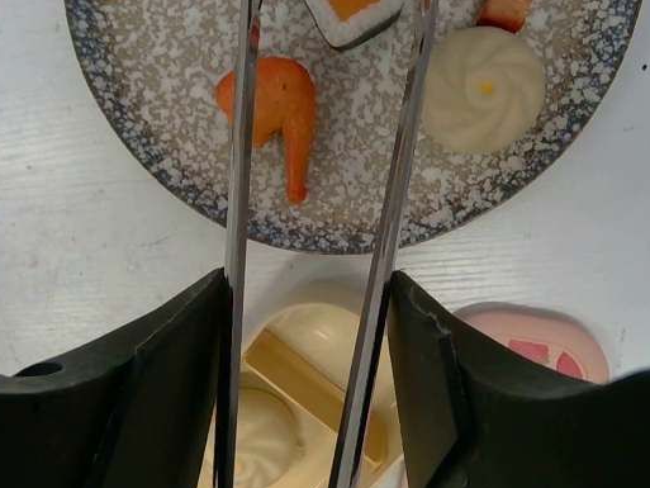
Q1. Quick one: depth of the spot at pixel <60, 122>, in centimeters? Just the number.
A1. 27.8

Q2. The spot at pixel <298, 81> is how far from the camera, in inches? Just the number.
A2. 9.0

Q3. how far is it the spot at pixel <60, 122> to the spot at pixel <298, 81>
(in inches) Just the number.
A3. 5.8

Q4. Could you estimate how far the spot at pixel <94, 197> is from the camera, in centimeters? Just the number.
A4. 28.7

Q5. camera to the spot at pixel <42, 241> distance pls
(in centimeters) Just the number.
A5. 29.7

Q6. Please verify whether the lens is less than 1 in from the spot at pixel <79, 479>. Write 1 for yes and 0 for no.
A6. 0

